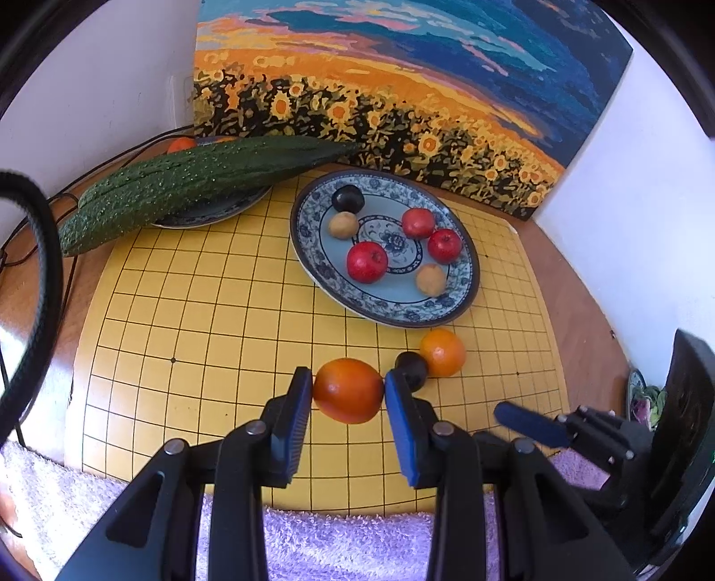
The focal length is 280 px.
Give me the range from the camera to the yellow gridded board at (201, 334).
16.6 centimeters
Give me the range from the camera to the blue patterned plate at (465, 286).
22.5 centimeters
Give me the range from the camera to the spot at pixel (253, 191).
21.5 centimeters
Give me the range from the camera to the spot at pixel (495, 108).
21.7 centimeters
